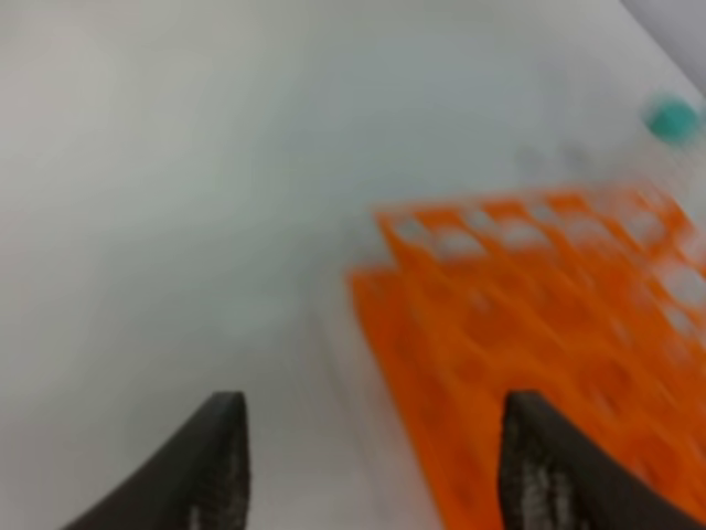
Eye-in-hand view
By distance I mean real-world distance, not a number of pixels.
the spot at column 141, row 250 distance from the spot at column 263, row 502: 12.9 cm
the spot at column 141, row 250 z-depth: 31.5 cm
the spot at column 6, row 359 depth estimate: 27.0 cm
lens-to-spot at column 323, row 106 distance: 40.7 cm
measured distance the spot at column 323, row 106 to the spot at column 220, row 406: 32.2 cm
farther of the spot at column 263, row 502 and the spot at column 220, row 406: the spot at column 263, row 502
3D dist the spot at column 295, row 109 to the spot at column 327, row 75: 4.2 cm
